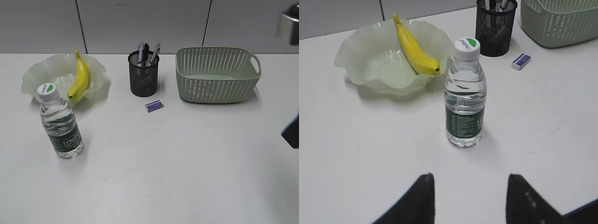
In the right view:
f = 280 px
Q1. What is the remaining forward travel for the fingers to reach the bottle at (465,99)? A rough figure will do.
A1. roughly 24 cm

Q2. Is the arm lined up on the bottle at (465,99), give or take 4 cm? Reply YES or NO.
A2. YES

